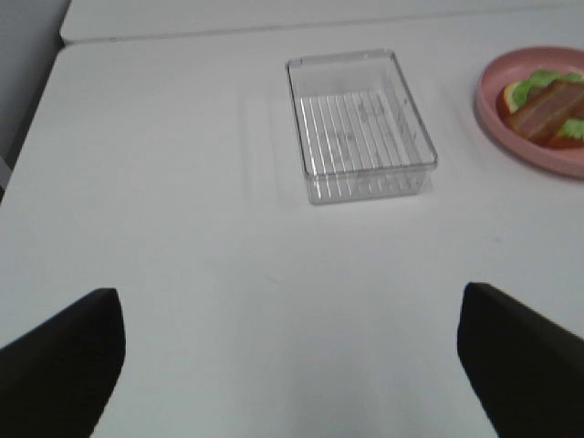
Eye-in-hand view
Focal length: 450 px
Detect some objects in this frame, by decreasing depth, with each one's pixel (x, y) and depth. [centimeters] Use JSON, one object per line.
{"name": "pink plate", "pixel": [516, 65], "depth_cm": 58.2}
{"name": "clear plastic tray", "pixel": [362, 134], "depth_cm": 53.9}
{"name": "brown meat piece", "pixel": [534, 91], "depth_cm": 52.8}
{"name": "brown meat piece", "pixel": [540, 119], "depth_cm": 49.5}
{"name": "green lettuce", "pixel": [572, 128], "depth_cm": 49.3}

